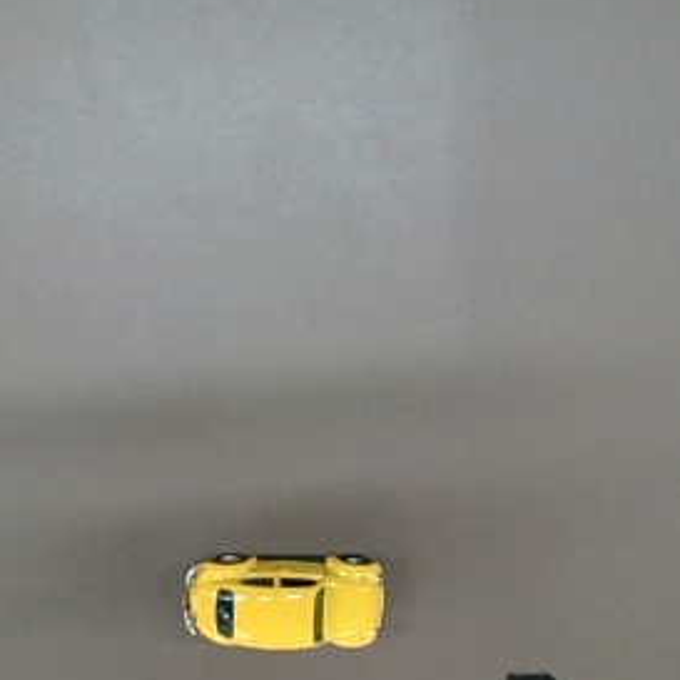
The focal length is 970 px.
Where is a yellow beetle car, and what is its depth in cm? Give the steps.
Position in the image: (262, 604)
Edge pixels: (183, 601), (384, 601)
Apparent span = 384 - 183 = 201 px
Real span ≈ 10.8 cm
Depth = focal length × real span / apparent span = 970 × 10.8 / 201 = 52.1 cm
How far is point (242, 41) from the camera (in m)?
0.507
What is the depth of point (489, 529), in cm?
54.0
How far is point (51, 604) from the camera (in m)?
0.534
